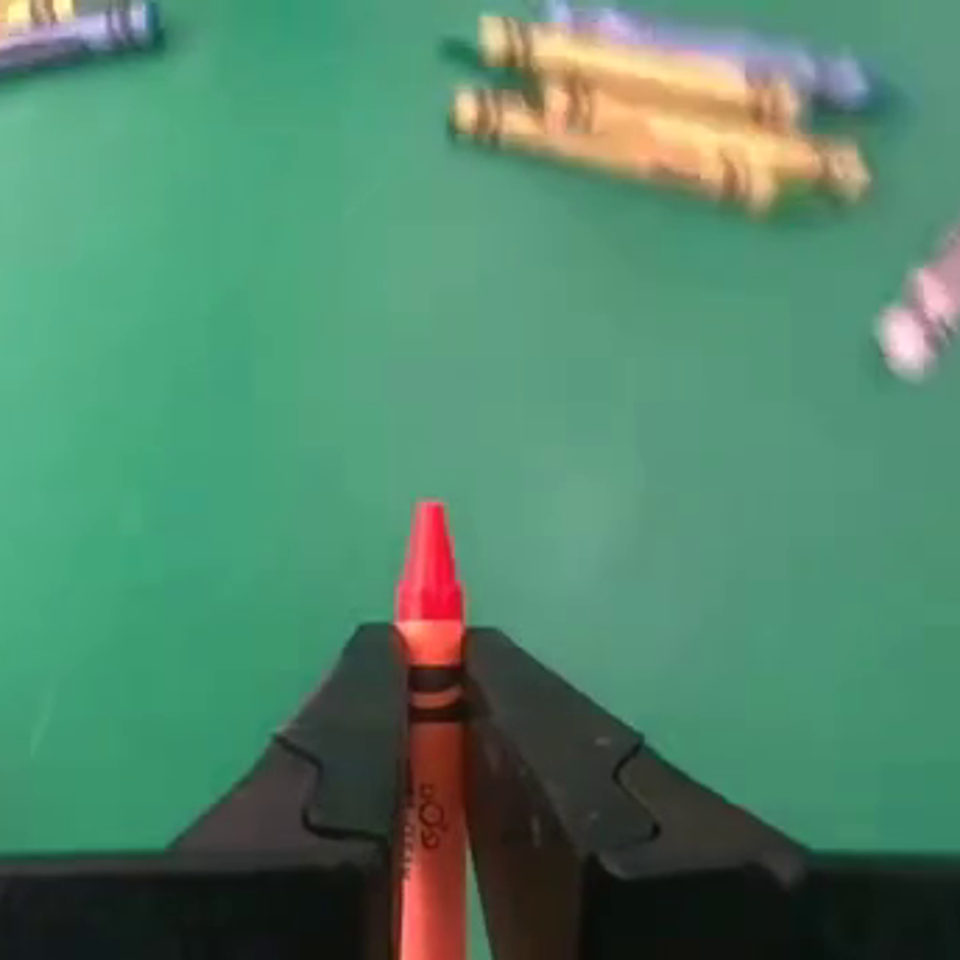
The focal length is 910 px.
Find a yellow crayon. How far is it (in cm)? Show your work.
Location: (495, 115)
Edges: (453, 106), (777, 188)
Size in pixels = √((777 - 453)² + (188 - 106)²) = 334 px
Actual size ≈ 8.0 cm
Distance from the camera = focal length · actual size / size in pixels = 910 · 8.0 / 334 = 21.8 cm
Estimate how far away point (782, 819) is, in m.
0.196
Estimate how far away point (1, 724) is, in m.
0.211
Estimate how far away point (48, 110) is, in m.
0.235
